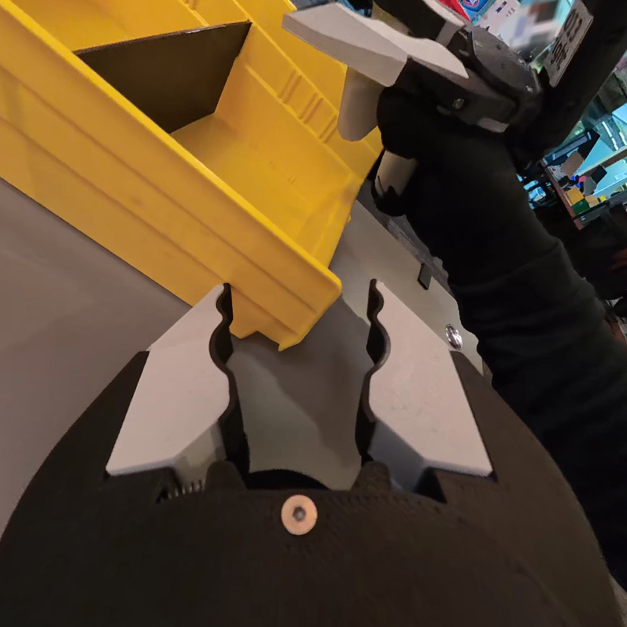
Measure pixel (415, 197) to the yellow bin seen at (142, 176), straight line. Answer in a sentence. I get 21.4 centimetres.
What's farther from the viewpoint: the grey table seen at (29, 304) or the black divider seen at (164, 79)? Tell me briefly. The black divider, I'd say.
Verify: the yellow bin seen at (142, 176) has smaller depth from the camera than pixel (415, 197). Yes.
Tell me the distance from the camera to pixel (525, 142). Answer in a sentence. Pixel (525, 142) sits about 20.4 centimetres away.
quick check: pixel (307, 471) or pixel (517, 353) closer to cam? Tell me briefly. Pixel (307, 471), by the look of it.
What's the z-distance of pixel (318, 114) from the camera? Answer in a sentence. It's about 25.3 centimetres away.
Where along the depth axis is pixel (333, 401), counting from the camera? Answer in a sentence. It's 22.2 centimetres away.
